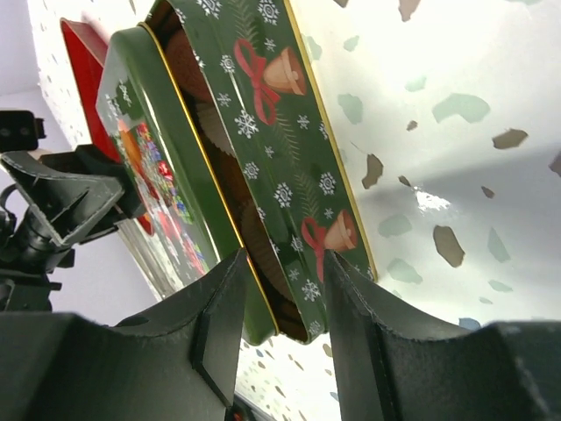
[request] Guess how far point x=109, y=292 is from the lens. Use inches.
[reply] 32.9 inches
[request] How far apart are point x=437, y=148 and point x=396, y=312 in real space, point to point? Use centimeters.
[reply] 8.1 centimeters
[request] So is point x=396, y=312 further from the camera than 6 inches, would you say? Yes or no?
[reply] no
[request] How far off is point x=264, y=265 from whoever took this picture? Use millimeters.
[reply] 172 millimeters
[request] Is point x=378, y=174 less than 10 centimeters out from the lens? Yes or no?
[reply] no
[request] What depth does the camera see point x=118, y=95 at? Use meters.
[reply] 0.174 meters
